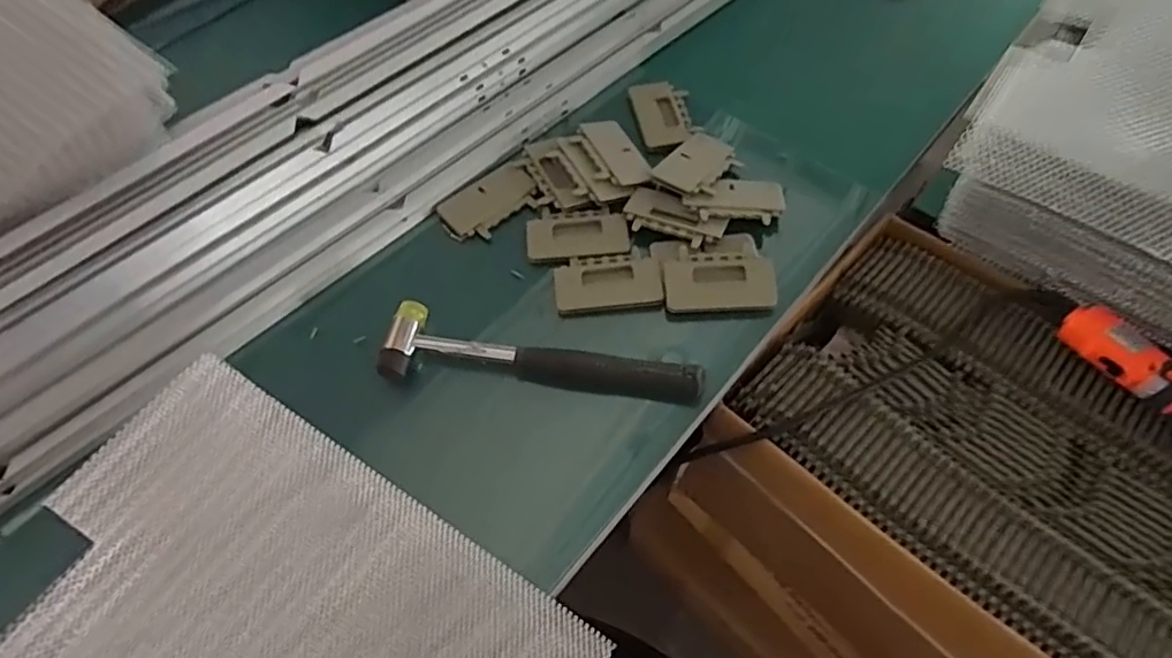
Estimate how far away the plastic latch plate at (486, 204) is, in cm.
58.3
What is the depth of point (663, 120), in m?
0.630
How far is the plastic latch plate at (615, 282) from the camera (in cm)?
53.6
